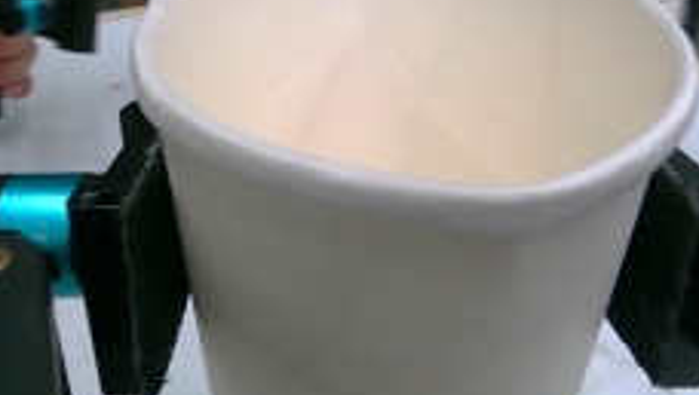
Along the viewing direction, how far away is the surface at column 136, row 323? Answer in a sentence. The depth of the surface at column 136, row 323 is 8 centimeters.
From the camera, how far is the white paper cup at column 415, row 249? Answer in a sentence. The depth of the white paper cup at column 415, row 249 is 6 centimeters.
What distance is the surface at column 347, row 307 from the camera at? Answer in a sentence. The surface at column 347, row 307 has a depth from the camera of 6 centimeters.
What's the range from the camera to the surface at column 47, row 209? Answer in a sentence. From the lens, the surface at column 47, row 209 is about 8 centimeters away.
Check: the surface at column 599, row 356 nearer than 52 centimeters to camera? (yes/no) yes
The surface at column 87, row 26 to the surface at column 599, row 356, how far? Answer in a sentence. Measured in 3D, the distance from the surface at column 87, row 26 to the surface at column 599, row 356 is 23 centimeters.
